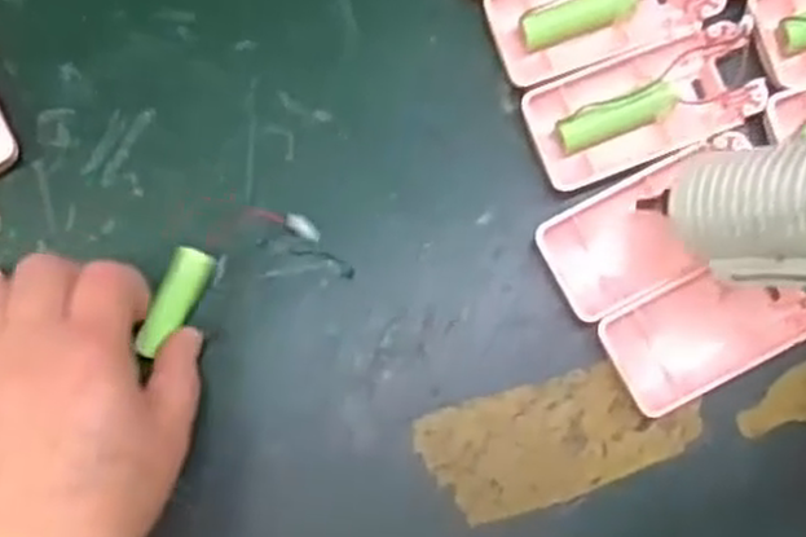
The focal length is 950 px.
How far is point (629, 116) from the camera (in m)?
0.392
